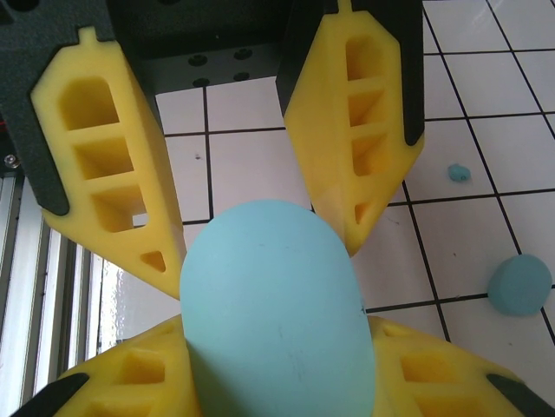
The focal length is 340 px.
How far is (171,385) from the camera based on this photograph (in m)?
0.06

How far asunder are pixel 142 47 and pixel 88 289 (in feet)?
0.87

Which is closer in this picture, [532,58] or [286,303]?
[286,303]

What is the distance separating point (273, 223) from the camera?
79 millimetres

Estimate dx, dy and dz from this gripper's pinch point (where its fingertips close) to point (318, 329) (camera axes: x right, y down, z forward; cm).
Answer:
(0.7, -0.9, -2.0)

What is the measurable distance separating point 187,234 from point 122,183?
0.823 feet

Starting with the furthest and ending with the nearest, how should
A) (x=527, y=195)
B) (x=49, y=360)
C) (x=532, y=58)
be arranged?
(x=532, y=58) → (x=527, y=195) → (x=49, y=360)

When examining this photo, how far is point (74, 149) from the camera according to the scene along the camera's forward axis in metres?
0.07

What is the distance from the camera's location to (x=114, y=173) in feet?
0.29

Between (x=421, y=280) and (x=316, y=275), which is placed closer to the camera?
(x=316, y=275)

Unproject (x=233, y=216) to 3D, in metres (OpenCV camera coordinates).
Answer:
(-0.010, 0.001, 0.079)

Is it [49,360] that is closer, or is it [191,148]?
[49,360]

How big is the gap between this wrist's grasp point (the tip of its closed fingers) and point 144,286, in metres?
0.24

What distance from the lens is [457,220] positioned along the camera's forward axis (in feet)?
1.14

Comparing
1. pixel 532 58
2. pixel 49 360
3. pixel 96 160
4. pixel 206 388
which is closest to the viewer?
pixel 206 388

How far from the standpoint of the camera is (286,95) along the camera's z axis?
0.11 meters

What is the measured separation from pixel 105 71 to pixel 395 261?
304 mm

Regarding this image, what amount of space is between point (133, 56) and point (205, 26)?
0.02 m

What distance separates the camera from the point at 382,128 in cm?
8.8

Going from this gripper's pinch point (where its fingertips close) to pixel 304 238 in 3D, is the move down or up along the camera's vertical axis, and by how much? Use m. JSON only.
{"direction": "up", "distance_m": 0.028}

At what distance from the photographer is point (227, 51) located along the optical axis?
101 mm

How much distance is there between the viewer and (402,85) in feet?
0.28

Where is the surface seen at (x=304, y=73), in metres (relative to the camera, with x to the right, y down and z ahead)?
(0.008, -0.039, 0.095)

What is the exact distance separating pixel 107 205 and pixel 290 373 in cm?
5.6

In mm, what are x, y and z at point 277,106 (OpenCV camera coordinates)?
(0, -118, 384)

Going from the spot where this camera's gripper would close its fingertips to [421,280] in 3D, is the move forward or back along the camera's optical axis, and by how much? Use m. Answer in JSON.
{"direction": "forward", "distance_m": 0.228}

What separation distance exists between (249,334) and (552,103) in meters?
0.51
